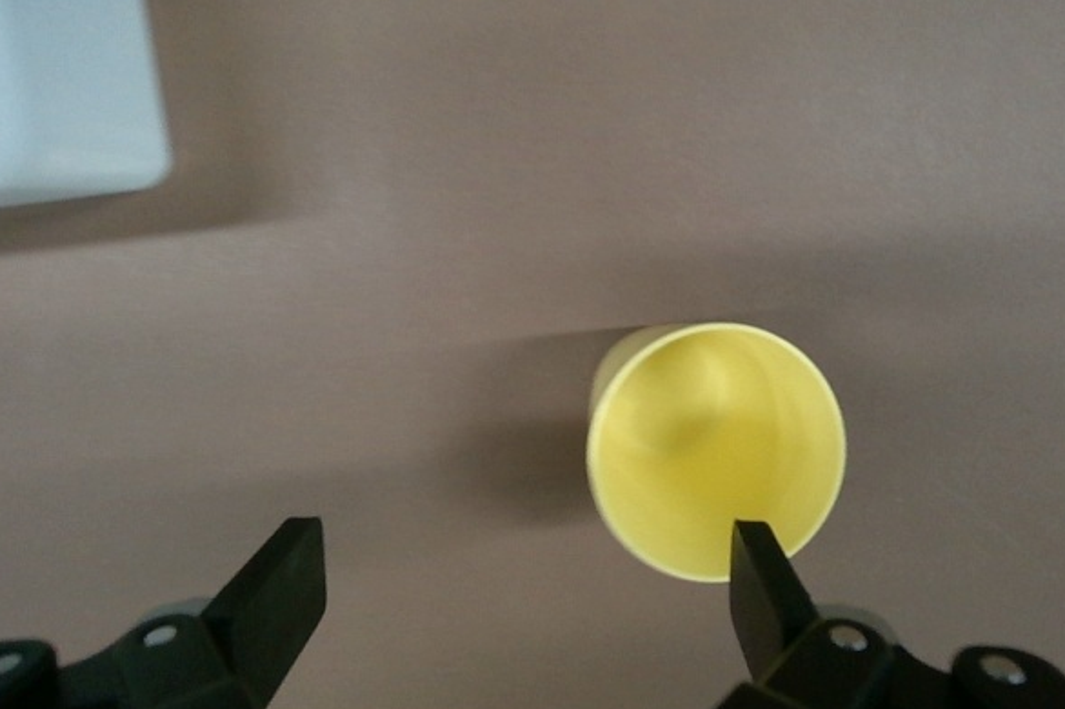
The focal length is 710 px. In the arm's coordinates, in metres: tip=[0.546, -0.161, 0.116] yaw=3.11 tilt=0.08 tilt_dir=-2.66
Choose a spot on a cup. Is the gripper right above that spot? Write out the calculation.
Cup: pixel (716, 424)
Where the gripper would land: (525, 438)
Offset right in the picture ≈ 0.076 m
Offset up in the picture ≈ 0.005 m
Picture right, in the arm's axes = (cos(yaw), sin(yaw)) = (cos(3.11), sin(3.11)) = (-1.000, 0.032)
Picture up, in the arm's axes = (-sin(yaw), cos(yaw)) = (-0.032, -1.000)
Move = offset right × picture right + offset up × picture up = 0.076 × (-1.000, 0.032) + 0.005 × (-0.032, -1.000) = (-0.076, -0.003) m
Goal = tip + move = (0.546, -0.161) + (-0.076, -0.003) = (0.470, -0.164) m
Length of the move = √((-0.076)² + (-0.003)²) = 0.076 m
Lined up (within 0.02 m)? 0.076 ≥ 0.02, so no
